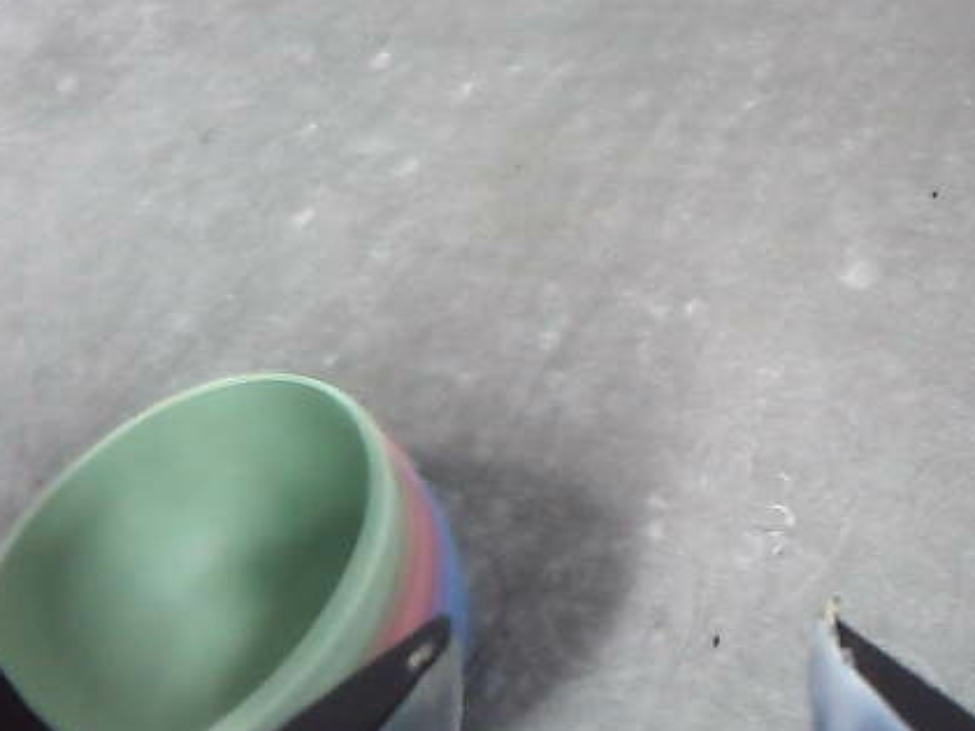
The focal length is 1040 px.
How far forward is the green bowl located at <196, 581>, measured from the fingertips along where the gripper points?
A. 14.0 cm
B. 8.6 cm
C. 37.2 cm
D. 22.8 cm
D. 22.8 cm
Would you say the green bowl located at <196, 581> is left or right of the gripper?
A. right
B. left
B. left
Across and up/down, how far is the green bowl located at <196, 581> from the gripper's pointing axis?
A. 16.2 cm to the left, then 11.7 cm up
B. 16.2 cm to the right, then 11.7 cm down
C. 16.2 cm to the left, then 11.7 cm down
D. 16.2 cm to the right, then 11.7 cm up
C. 16.2 cm to the left, then 11.7 cm down
